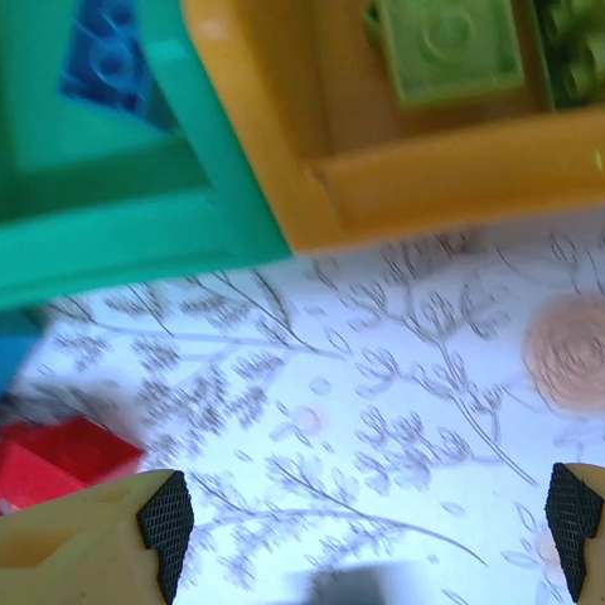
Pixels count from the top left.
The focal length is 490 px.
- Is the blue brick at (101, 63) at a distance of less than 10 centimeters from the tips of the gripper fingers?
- No.
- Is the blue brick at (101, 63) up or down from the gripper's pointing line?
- Up.
